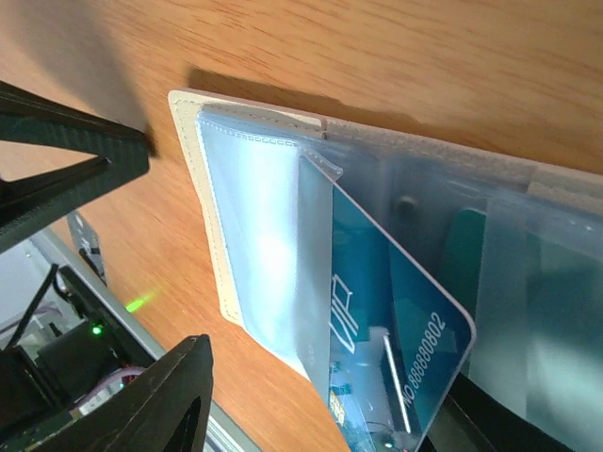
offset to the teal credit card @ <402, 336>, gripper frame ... 20 millimetres to the right; 21 millimetres up; 16 millimetres back.
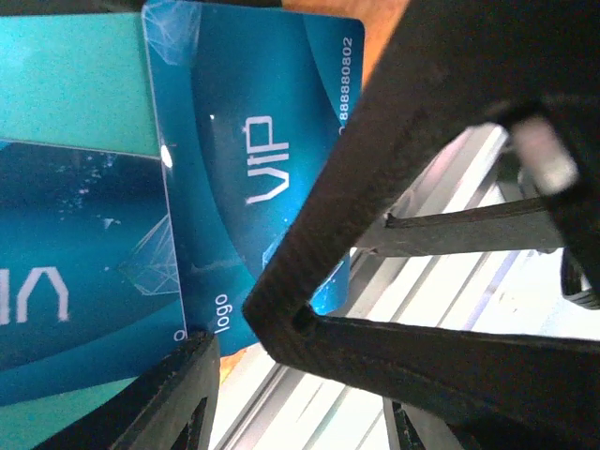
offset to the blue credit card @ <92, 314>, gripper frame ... 44 millimetres to the left; 20 millimetres up; 10 millimetres back.
